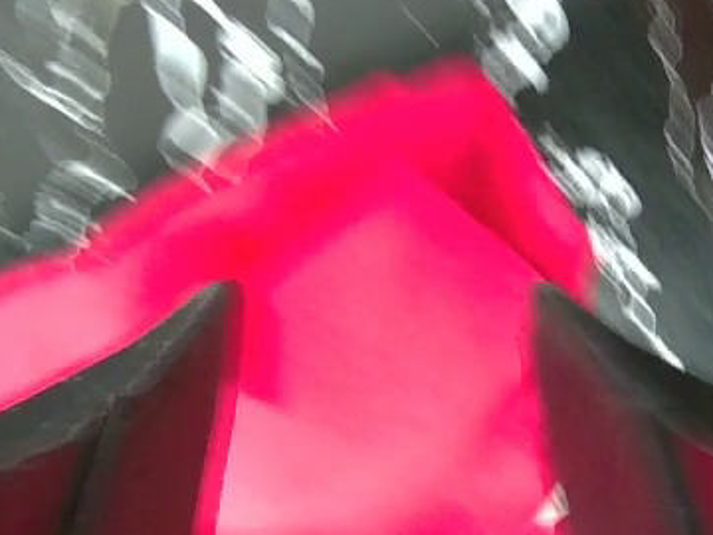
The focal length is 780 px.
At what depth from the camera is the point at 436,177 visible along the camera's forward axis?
0.262 m

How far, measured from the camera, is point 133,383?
0.319ft

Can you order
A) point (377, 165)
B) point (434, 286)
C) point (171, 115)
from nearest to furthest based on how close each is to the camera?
point (434, 286), point (377, 165), point (171, 115)

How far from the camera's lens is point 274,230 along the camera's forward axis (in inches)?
10.13

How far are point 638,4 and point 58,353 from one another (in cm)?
25.0

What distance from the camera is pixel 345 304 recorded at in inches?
9.57

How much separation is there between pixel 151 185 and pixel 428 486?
151 mm

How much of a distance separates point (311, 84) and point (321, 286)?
88mm

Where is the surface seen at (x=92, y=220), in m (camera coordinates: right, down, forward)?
(-0.102, -0.018, 0.302)

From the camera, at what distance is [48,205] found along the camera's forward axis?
0.998 feet

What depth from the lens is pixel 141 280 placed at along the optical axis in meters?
0.282

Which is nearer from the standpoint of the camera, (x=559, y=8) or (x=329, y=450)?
(x=329, y=450)

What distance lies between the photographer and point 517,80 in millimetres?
280

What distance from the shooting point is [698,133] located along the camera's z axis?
27.3 cm

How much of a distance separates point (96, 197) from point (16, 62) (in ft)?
0.207

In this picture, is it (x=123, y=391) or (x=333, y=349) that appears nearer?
(x=123, y=391)

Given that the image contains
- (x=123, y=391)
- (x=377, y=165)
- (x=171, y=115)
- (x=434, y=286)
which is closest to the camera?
(x=123, y=391)

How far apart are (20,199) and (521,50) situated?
201 millimetres

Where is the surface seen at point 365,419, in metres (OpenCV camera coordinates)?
(0.003, 0.047, 0.246)

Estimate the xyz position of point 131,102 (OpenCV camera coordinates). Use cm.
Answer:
(-8.7, -6.4, 29.8)

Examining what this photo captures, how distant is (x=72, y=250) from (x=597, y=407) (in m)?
0.249

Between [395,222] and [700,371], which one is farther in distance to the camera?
[700,371]

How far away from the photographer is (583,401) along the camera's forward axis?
0.346ft
